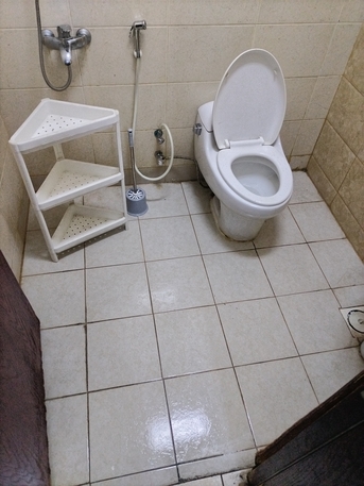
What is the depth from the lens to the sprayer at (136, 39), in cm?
156.1
